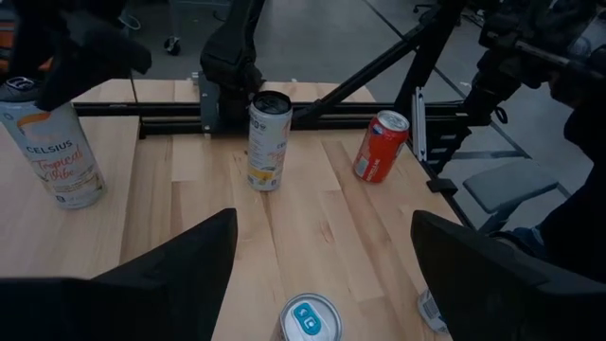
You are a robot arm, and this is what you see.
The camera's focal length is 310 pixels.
I need to know which of the point at (530,101) and the point at (179,133) is farther from the camera.
Answer: the point at (530,101)
How far back from the lens is the point at (284,64)? Use feet. Roughly is fine. Don't use digits.
Answer: eight feet
Camera distance of the point at (459,74)? Use feet. Roughly is fine. Don't use digits.
Answer: ten feet
how far away is the point at (323,161) from the camera in this shot
Use feet. Roughly is fine. Don't use digits.
Answer: two feet
Depth-wise, how much farther is the point at (528,122) than the point at (239,280)? Use feet. Roughly is fine. Don't use digits.
Answer: seven feet
Now find how far the point at (284,64) is from the blue-topped can at (311,320). Use feet. Roughly is fine. Don't use digits.
Answer: eight feet
Is the blue-topped can at (311,320) less than 0.46 feet away from where the picture was taken? Reply YES or NO.
Answer: NO
